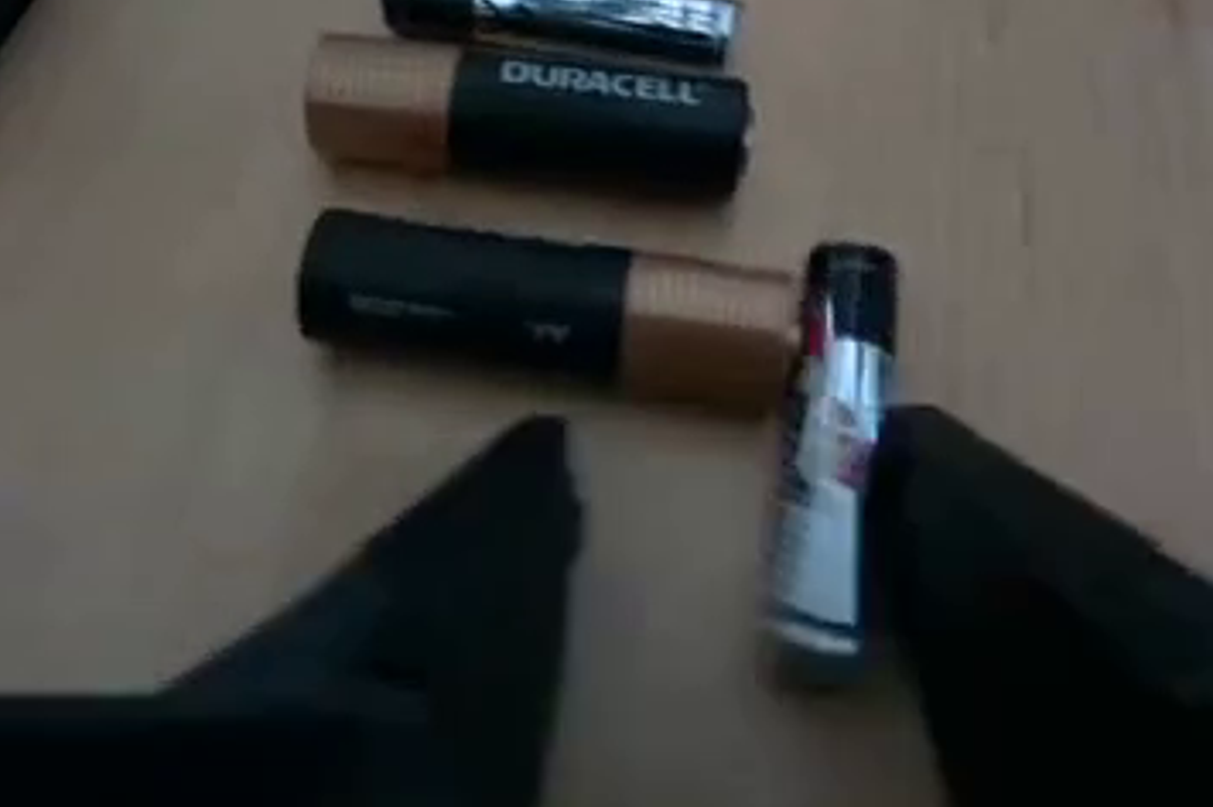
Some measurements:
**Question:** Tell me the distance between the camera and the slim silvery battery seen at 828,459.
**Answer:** Around 9.1cm.

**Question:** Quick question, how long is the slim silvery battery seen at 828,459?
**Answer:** Somewhere around 3.7cm.

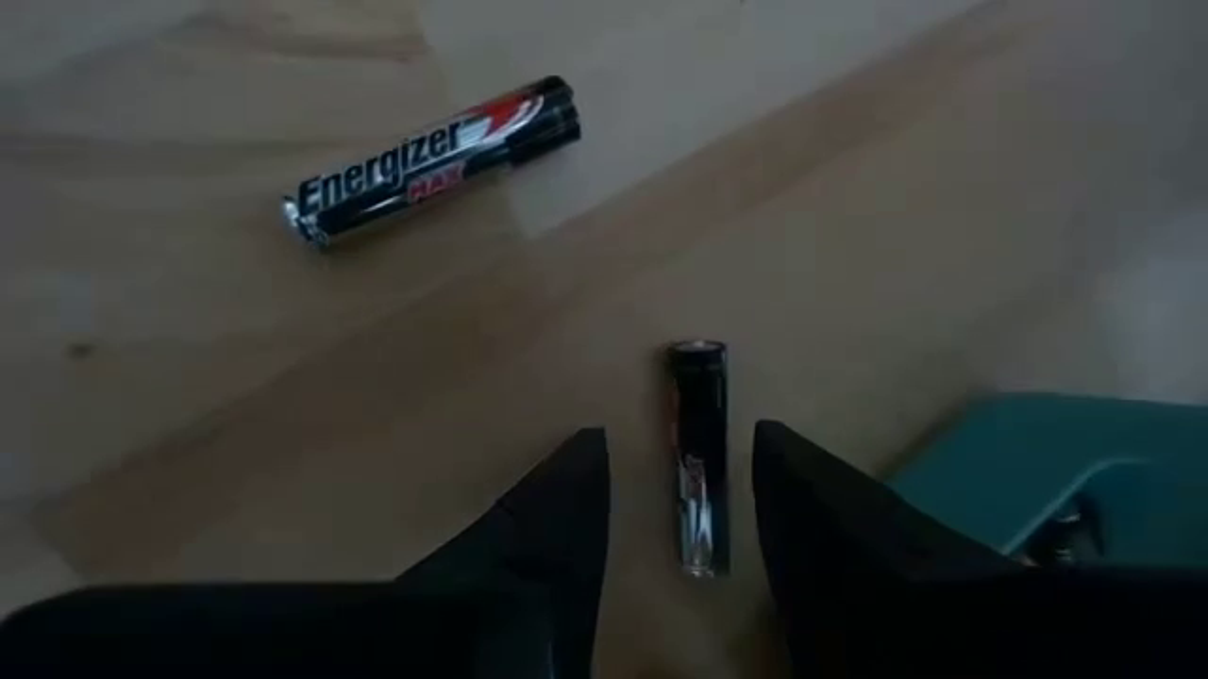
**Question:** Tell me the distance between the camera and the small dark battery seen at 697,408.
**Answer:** Around 10.8cm.

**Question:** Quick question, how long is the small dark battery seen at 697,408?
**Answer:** Somewhere around 4.4cm.

